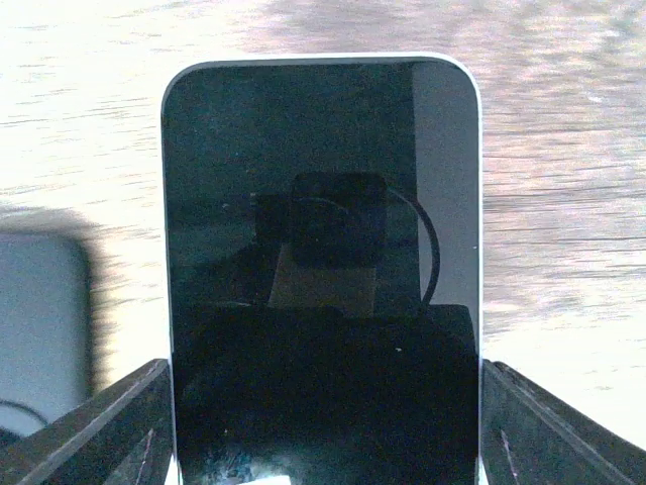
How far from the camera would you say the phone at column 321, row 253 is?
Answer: Approximately 88 mm
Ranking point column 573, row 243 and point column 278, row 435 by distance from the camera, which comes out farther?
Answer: Point column 573, row 243
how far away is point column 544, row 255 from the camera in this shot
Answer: Approximately 134 mm
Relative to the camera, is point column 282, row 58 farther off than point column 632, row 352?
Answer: No
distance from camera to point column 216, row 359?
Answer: Approximately 88 mm
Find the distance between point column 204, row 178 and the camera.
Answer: Approximately 86 mm
